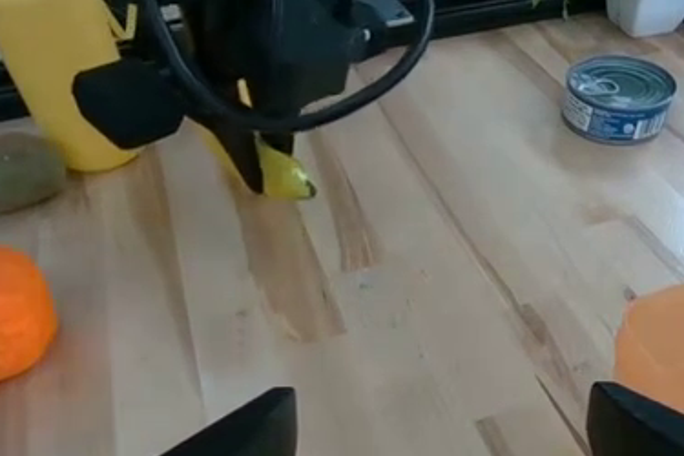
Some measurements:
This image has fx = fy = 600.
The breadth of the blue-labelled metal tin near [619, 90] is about 7.7 cm.
